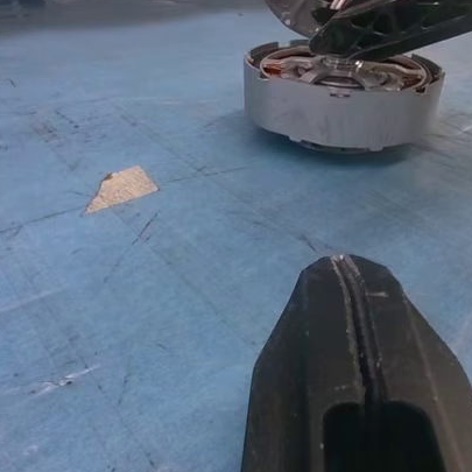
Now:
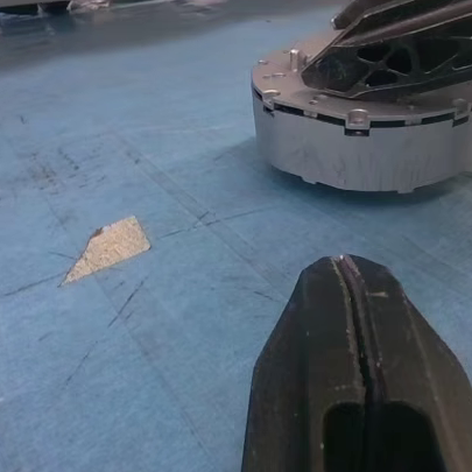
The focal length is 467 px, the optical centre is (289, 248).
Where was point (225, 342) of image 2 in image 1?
[234, 255]
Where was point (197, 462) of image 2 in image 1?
[223, 330]
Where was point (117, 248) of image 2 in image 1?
[128, 189]
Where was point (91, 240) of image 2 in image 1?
[103, 183]
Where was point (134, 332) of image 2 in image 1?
[156, 248]
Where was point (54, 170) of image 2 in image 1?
[55, 127]
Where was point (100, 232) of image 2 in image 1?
[110, 177]
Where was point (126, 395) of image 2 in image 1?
[157, 289]
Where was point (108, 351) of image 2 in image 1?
[136, 261]
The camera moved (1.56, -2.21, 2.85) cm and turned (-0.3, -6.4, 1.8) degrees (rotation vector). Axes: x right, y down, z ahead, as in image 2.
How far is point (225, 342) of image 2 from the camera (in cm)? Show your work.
Match in image 1: (234, 255)
Lens distortion: small
Without the rotation = (234, 255) rotated by (0.3, 6.4, -1.8) degrees = (287, 253)
Parallax in y = 253 - 342 = -89 px
Pixels from centre = 253 - 248 = 5 px
Depth = (focal length * move down - pixels from centre * move ahead) / parallax = (467 * (-2.21) - 5 * 2.85) / (-89) = (-1032.07 - 14.25) / (-89) = -1046.32 / (-89) = 11.8 cm
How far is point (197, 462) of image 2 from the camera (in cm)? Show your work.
Match in image 1: (223, 330)
Lens distortion: small
Without the rotation = (223, 330) rotated by (0.3, 6.4, -1.8) degrees = (278, 328)
Parallax in y = 328 - 462 = -134 px
Pixels from centre = 328 - 248 = 80 px
Depth = (focal length * move down - pixels from centre * move ahead) / parallax = (467 * (-2.21) - 80 * 2.85) / (-134) = (-1032.07 - 228) / (-134) = -1260.07 / (-134) = 9.4 cm
